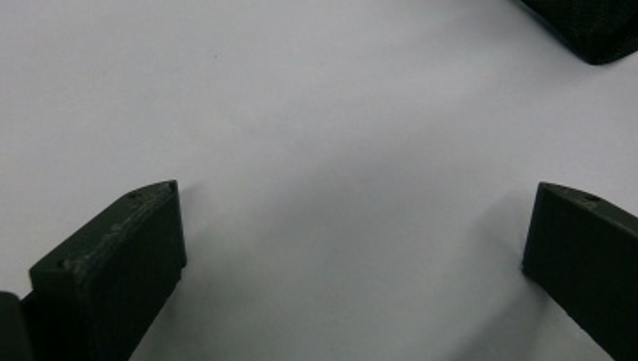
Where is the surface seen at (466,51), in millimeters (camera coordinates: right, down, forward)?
(52, -45, 133)

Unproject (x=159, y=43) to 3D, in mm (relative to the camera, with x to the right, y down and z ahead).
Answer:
(-58, -50, 138)

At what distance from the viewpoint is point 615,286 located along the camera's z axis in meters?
0.063

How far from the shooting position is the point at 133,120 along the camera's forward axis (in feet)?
0.406

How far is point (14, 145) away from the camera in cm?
12.0

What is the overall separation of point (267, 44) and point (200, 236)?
72 millimetres

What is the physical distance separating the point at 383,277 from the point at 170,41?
11.1 cm

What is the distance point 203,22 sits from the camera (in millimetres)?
143

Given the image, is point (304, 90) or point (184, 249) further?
point (304, 90)

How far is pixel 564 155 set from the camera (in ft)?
0.377

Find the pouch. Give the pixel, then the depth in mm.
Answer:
(594,2), 115 mm

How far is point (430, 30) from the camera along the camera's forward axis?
13.8 cm

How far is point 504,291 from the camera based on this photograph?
99 millimetres

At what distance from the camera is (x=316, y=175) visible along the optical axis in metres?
0.114

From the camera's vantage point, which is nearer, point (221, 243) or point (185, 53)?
point (221, 243)

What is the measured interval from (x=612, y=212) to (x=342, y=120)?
2.95 inches

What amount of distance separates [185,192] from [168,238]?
0.032m
